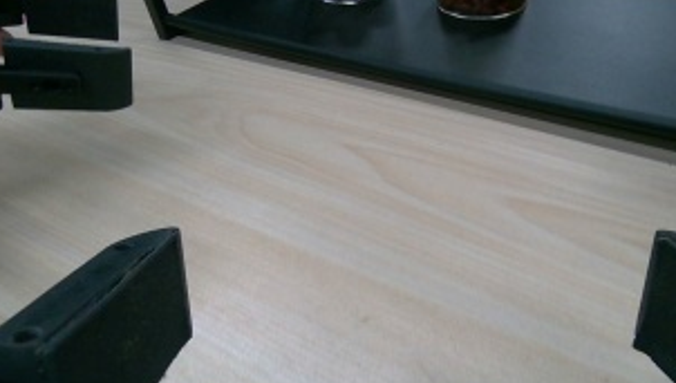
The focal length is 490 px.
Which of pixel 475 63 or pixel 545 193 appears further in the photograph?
pixel 475 63

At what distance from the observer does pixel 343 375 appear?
0.157m

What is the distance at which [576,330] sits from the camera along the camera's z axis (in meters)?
0.158

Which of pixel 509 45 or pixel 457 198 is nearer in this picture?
pixel 457 198

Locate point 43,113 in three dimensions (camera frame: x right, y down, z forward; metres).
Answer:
(-0.181, -0.048, 0.313)

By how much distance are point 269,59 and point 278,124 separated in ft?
0.272

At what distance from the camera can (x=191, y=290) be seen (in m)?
0.192

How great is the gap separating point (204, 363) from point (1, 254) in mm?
119

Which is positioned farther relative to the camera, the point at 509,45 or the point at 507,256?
the point at 509,45

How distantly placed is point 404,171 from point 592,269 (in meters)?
0.093

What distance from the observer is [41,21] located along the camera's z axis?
0.249 m

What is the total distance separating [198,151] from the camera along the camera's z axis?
26.3cm

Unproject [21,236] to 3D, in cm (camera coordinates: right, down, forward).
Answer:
(-14.3, 2.1, 22.8)

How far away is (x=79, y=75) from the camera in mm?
183

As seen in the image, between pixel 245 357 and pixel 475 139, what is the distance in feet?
0.498

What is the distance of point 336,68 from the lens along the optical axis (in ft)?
1.012

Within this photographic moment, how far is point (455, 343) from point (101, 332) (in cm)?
12.2

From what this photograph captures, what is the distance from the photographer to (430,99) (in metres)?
0.277

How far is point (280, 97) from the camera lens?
296mm

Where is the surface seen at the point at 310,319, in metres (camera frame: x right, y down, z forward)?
(-0.010, 0.046, 0.175)

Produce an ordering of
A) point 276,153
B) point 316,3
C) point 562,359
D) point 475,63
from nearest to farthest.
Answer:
1. point 562,359
2. point 276,153
3. point 475,63
4. point 316,3

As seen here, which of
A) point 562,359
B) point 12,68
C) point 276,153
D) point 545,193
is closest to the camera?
point 562,359

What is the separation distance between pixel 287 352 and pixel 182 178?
118 millimetres
